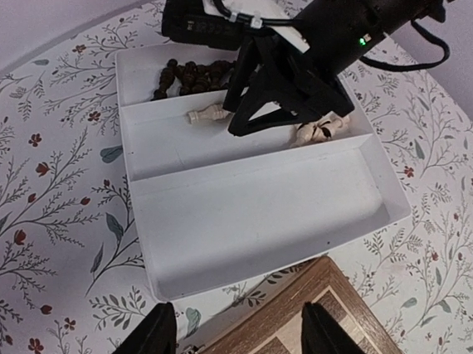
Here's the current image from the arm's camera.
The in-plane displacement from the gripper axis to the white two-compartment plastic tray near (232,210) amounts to 0.006 metres to the left and 0.058 metres down.
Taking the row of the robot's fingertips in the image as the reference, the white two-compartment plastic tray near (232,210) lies above it.
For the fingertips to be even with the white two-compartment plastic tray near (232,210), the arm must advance 0.161 metres.
